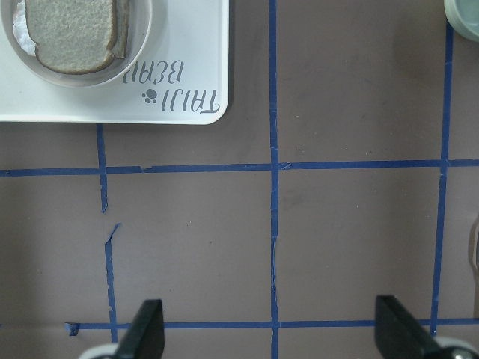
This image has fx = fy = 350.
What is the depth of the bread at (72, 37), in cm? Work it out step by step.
Physical size ≈ 10.7 cm
Edge pixels: (31, 37), (117, 37)
Size in the image = 117 - 31 = 86 px
Distance from the camera = focal length * physical size / size in the image = 350 * 10.7 / 86 = 43.5 cm
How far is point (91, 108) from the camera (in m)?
0.48
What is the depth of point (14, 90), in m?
0.48
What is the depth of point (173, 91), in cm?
47.8
